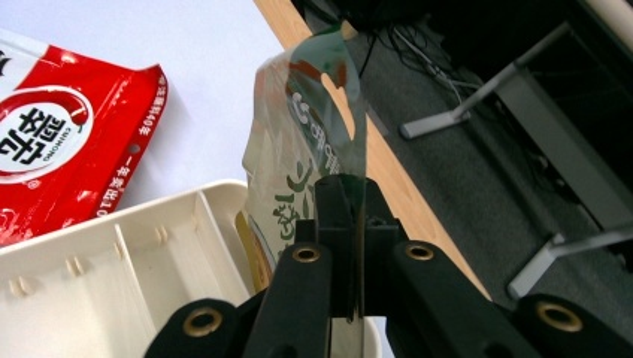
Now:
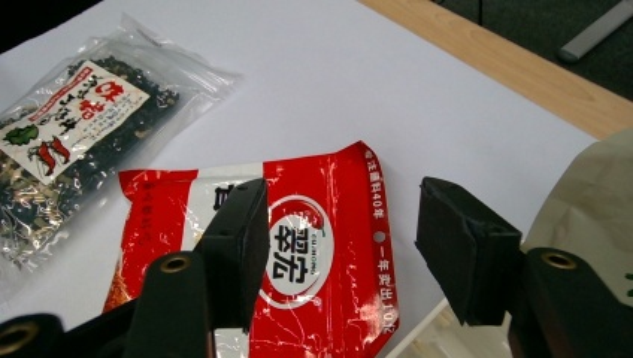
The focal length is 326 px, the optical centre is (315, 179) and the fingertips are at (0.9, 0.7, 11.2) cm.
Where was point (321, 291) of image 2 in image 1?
[45, 177]
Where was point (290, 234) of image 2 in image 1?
[42, 120]
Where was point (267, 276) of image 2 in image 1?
out of view
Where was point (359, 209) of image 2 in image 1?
[127, 121]
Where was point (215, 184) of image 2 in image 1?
out of view
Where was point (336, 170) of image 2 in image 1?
[128, 85]
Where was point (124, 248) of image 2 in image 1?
out of view
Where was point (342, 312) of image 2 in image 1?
[57, 198]
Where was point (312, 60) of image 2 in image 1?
out of view
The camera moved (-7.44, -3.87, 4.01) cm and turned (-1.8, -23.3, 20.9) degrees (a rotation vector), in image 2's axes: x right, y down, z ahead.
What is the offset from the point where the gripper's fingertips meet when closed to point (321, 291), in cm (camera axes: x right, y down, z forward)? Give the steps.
In image 1: (45, 177)
Lens distortion: small
Corrected for the turn = (45, 177) rotated by (1.8, 23.3, -20.9) degrees = (229, 225)
Parallax in x = 229 - 321 = -92 px
Pixels from centre = 229 - 315 = -86 px
Depth = (focal length * move right - pixels from centre * move ahead) / parallax = (326 * (-7.44) - (-86) * 4.01) / (-92) = (-2425.44 - (-344.86)) / (-92) = -2080.58 / (-92) = 22.6 cm
Right of the camera = (x - centre x) * depth / focal length = (321 - 315) * 22.6 / 326 = 0.4 cm
Down from the camera = (y - centre y) * depth / focal length = (291 - 179) * 22.6 / 326 = 7.8 cm
From the fingertips = (right, down, depth) - fingertips = (0.4, 7.8, 22.6) - (0.9, 0.7, 11.2) = (-0.5, 7.1, 11.4) cm
Between the fingers? no
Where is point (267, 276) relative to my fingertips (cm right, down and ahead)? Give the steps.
In image 1: out of view, so can't triangulate
Depth by eye ~ 23.8 cm
Right of the camera = (x - centre x) * depth / focal length = (267 - 315) * 23.8 / 326 = -3.5 cm
Down from the camera = (y - centre y) * depth / focal length = (276 - 179) * 23.8 / 326 = 7.1 cm
From the fingertips = (right, down, depth) - fingertips = (-3.5, 7.1, 23.8) - (0.9, 0.7, 11.2) = (-4.4, 6.4, 12.6) cm
Between the fingers? no
